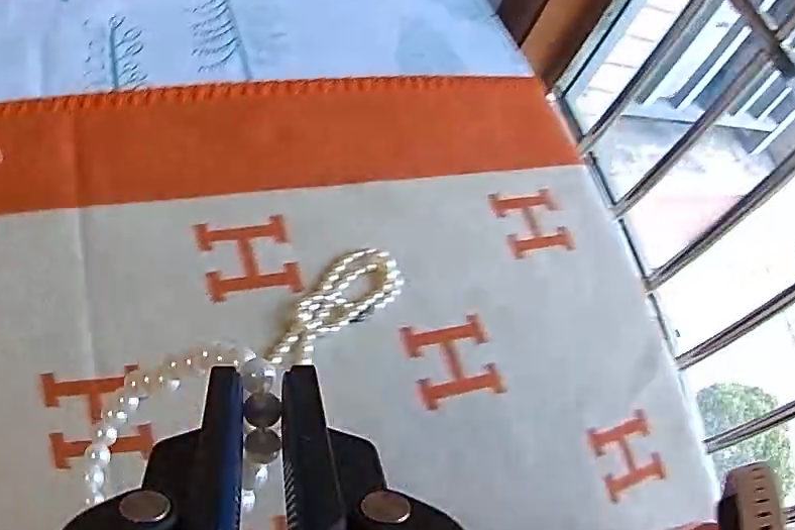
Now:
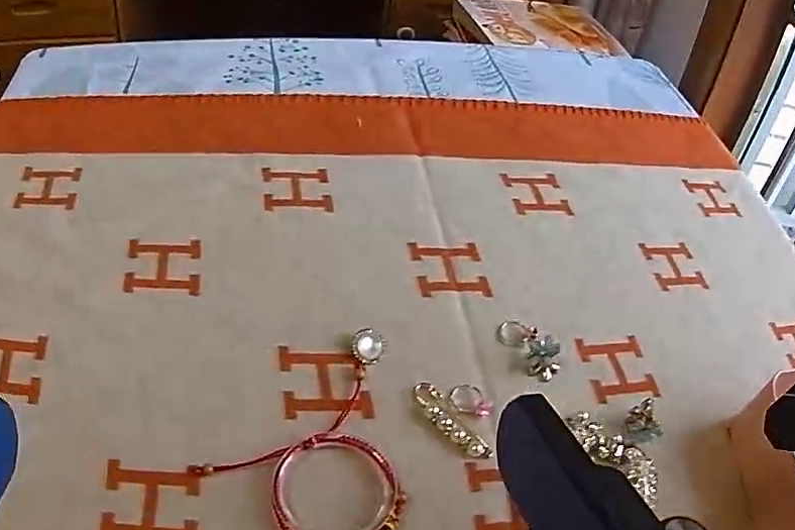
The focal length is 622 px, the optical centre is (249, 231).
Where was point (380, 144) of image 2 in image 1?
[27, 192]
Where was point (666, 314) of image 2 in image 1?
[427, 450]
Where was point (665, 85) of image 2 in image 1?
[486, 21]
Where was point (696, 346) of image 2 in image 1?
[467, 495]
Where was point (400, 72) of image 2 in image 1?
[83, 45]
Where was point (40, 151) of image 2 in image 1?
out of view
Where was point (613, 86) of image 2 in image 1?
[408, 32]
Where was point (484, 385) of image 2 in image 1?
out of view
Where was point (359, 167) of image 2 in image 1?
out of view
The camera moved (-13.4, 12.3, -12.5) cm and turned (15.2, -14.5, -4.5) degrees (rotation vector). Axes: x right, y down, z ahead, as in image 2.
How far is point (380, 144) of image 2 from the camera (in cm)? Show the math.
Same point in image 1: (27, 192)
Lens distortion: too large to triangulate
Depth ≈ 45.2 cm
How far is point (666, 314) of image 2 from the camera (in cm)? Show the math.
Same point in image 1: (427, 450)
Lens distortion: too large to triangulate
Depth ≈ 33.2 cm
